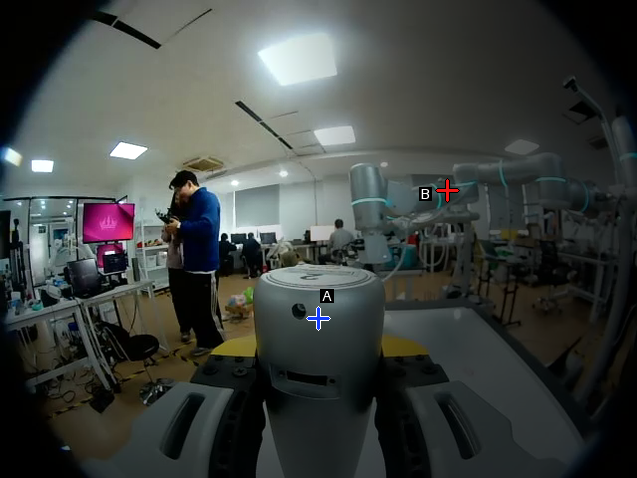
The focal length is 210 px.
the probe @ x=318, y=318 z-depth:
7 centimeters
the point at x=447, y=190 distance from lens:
67 centimeters
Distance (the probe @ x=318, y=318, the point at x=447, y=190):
80 centimeters
